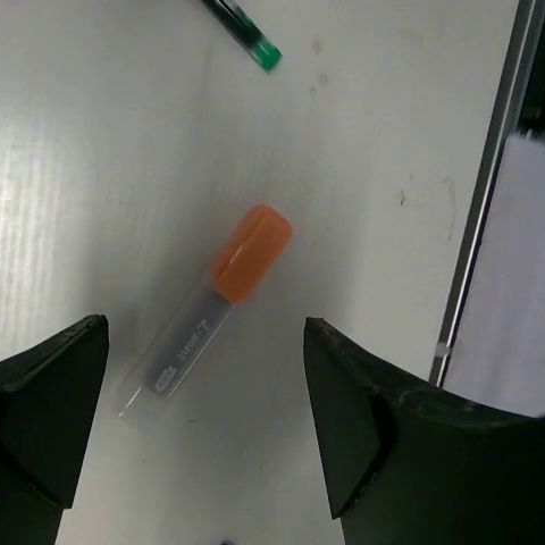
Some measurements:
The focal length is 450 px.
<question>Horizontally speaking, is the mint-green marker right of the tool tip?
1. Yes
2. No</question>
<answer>1. Yes</answer>
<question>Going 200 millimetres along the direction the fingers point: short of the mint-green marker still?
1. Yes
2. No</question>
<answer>2. No</answer>
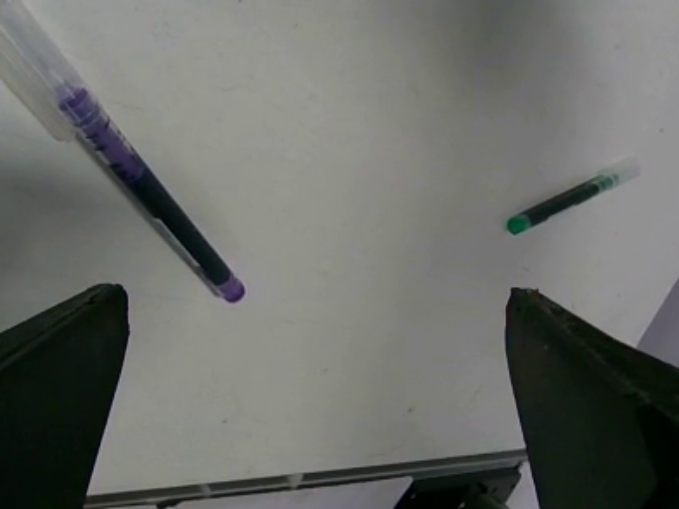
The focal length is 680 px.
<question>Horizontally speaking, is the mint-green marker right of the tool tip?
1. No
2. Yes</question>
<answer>2. Yes</answer>
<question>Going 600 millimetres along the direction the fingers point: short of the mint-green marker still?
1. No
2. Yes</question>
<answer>1. No</answer>
